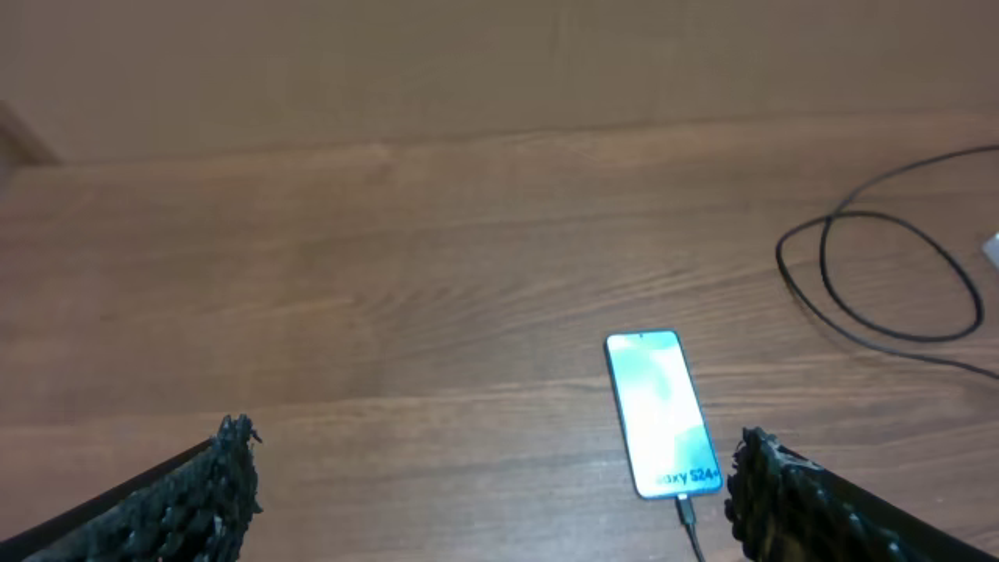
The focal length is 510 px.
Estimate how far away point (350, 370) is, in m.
0.506
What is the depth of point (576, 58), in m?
0.633
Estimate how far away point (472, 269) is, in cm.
57.7
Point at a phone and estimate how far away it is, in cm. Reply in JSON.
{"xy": [667, 437], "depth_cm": 45.9}
